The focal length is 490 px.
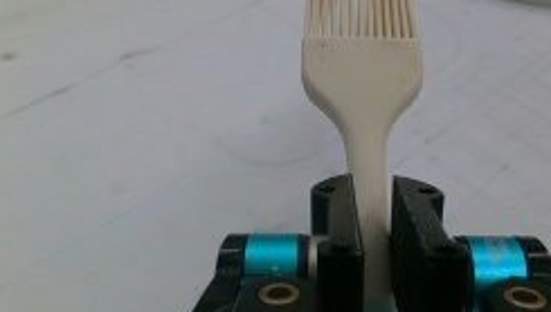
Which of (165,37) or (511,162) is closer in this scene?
(511,162)

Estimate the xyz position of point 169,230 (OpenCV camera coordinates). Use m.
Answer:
(-0.037, 0.027, 0.179)

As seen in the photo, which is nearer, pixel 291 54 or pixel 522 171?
pixel 522 171

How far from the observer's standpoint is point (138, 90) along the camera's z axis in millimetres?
229

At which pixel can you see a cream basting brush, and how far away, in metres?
[363, 50], 0.125 metres

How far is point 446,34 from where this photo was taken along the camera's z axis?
257 mm

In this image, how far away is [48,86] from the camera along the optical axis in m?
0.23

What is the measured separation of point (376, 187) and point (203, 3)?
0.20 meters

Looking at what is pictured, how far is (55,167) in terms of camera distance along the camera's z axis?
7.87 inches

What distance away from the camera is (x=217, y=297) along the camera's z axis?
77mm

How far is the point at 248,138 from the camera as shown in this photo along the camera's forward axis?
0.21 meters

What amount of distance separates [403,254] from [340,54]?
0.189 feet

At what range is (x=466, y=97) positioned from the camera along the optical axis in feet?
0.73

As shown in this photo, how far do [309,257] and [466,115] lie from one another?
0.16 meters

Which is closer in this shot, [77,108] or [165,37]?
[77,108]

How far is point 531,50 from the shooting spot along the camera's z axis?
0.25 metres

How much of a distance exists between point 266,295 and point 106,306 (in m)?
0.11

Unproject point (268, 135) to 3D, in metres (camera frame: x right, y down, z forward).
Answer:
(-0.002, -0.008, 0.209)
